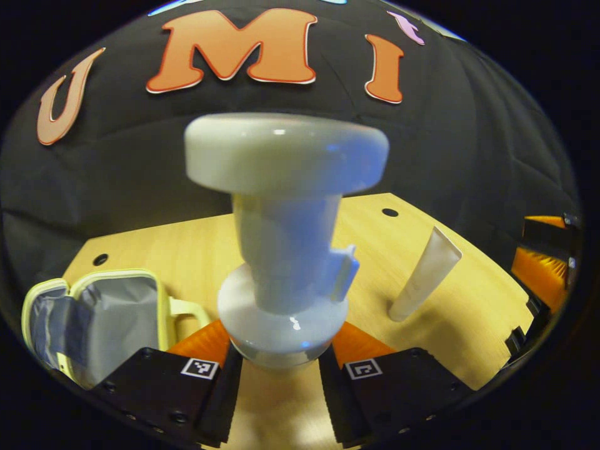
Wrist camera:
The distance between the lens and the spot at (x=147, y=234) is 462mm.
In camera coordinates, the spot at (x=172, y=295) has a depth of 296mm.
Relative to the camera, the spot at (x=306, y=112) sits at a depth of 440mm.
Looking through the camera, the spot at (x=342, y=345) is about 88mm away.
As far as I can tell, the spot at (x=392, y=110) is 495mm from the camera.
Measured point to point, the spot at (x=423, y=172) and the spot at (x=342, y=345) are 879mm apart.
In terms of distance to the camera, between the spot at (x=423, y=172) and the spot at (x=209, y=281) the larger belongs to the spot at (x=423, y=172).
Taking depth into account, the spot at (x=306, y=112) and the spot at (x=209, y=281) are 504mm apart.
